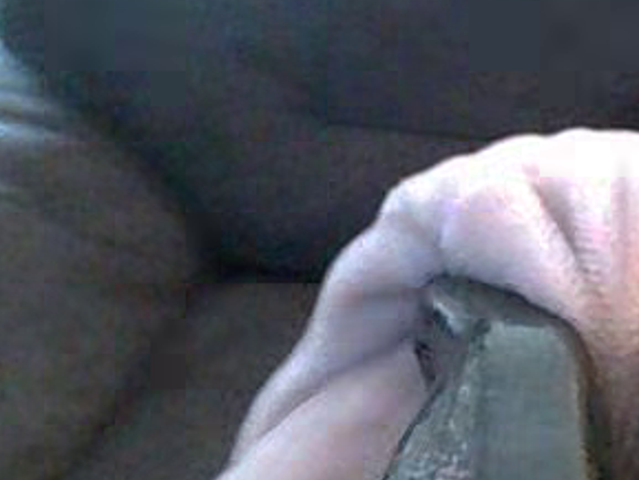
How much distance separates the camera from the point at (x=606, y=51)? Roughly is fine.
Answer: I'd estimate 0.59 m.
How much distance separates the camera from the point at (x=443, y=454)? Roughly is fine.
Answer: I'd estimate 0.06 m.
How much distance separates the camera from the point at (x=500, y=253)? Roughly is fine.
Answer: I'd estimate 0.08 m.
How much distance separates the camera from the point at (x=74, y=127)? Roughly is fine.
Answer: I'd estimate 0.68 m.
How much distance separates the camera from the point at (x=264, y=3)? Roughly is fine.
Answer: I'd estimate 0.63 m.
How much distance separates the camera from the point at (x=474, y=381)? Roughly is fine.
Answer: I'd estimate 0.07 m.
